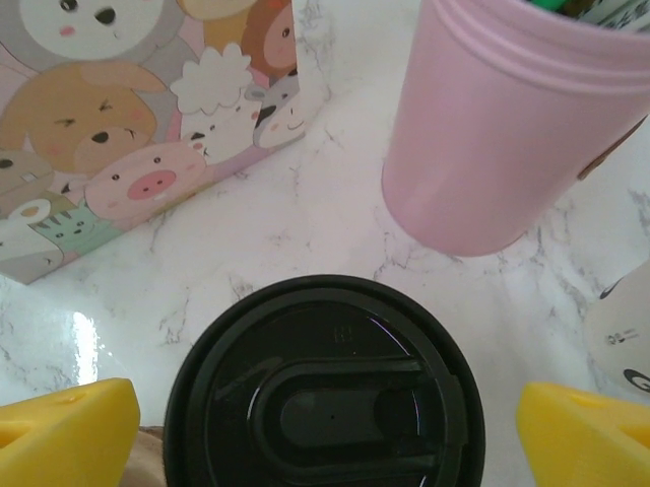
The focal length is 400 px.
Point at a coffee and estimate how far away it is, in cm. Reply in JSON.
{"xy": [323, 391], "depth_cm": 10.5}
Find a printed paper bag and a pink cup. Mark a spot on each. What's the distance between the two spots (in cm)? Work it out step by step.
Printed paper bag: at (122, 121), depth ≈ 18.7 cm
Pink cup: at (508, 132), depth ≈ 15.8 cm
Offset across the image ≈ 16.8 cm
Depth offset = 18.7 − 15.8 = 2.9 cm
Total distance = √(offset across the image² + depth offset²) = √(16.8² + 2.9²) = 17.0 cm
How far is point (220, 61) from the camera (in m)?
0.20
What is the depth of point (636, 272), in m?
0.20
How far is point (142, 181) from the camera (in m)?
0.23
